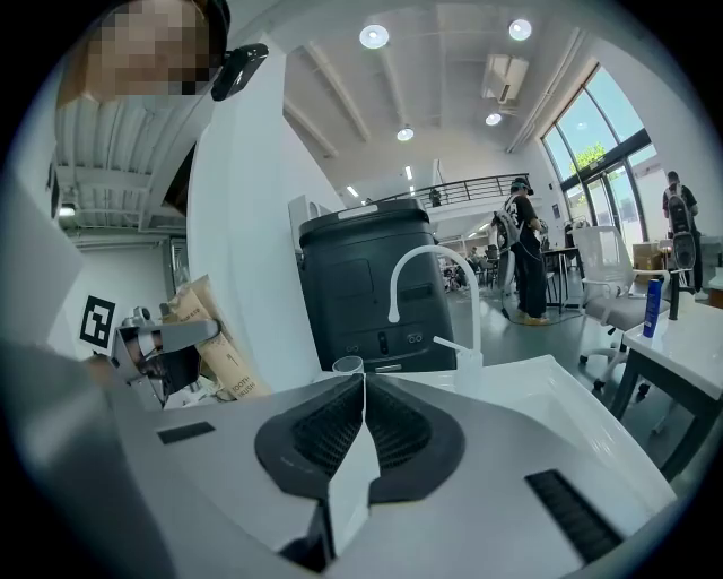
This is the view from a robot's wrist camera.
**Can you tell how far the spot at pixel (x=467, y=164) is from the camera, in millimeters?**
It's 4159 mm away.

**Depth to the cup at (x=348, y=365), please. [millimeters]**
Roughly 436 mm.

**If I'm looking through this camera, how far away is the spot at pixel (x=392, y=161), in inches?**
Depth: 185.2 in.

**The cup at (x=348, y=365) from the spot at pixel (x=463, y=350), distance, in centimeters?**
It comes to 28.9 cm.

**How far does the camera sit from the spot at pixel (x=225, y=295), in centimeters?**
Maybe 32.5 cm.

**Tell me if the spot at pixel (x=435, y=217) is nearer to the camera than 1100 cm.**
Yes.

